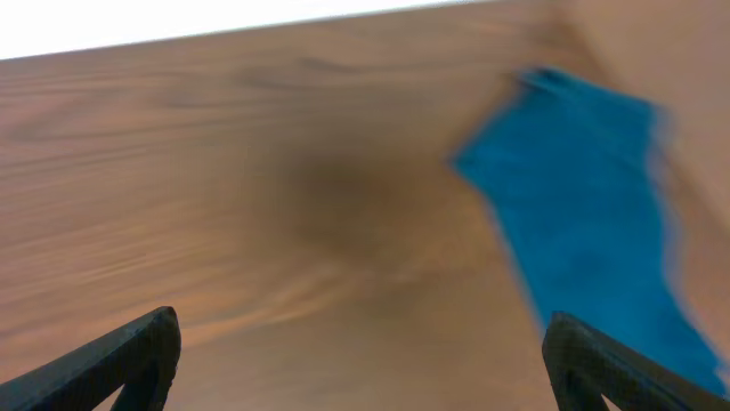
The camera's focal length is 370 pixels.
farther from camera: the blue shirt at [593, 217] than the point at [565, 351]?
yes

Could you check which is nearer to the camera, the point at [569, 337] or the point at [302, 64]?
The point at [569, 337] sits closer.

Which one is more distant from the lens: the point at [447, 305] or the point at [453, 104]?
The point at [453, 104] is more distant.

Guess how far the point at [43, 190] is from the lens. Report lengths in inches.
13.1in.

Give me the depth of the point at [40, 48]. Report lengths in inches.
It's roughly 15.2in from the lens.

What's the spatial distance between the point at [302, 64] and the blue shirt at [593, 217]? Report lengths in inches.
Looks like 14.3in.

